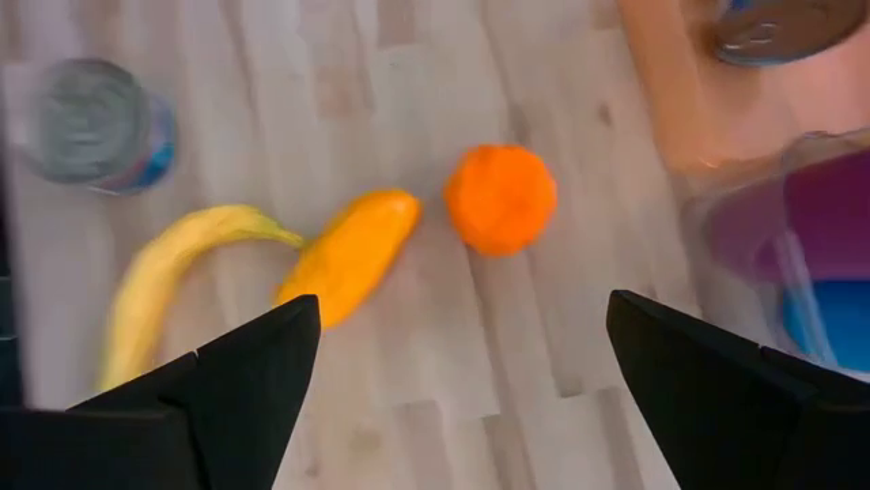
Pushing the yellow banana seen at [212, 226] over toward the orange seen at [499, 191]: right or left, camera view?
right
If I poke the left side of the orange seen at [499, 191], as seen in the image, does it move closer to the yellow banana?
no
